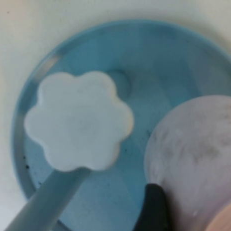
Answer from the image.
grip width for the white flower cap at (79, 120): 1.3 inches
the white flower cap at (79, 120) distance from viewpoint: 3.6 inches
